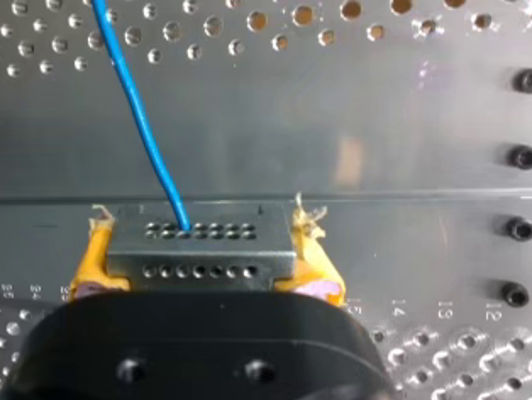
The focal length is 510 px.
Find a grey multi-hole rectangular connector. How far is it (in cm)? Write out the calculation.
Pixel: (232, 255)
Edge pixels: (109, 248), (292, 248)
Span in pixels = 292 − 109 = 183 px
Real span ≈ 4.1 cm
Distance = focal length × real span ÷ span in pixels = 510 × 4.1 ÷ 183 = 11.4 cm
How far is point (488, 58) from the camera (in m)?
0.203
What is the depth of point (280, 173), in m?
0.240
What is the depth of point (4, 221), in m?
0.296
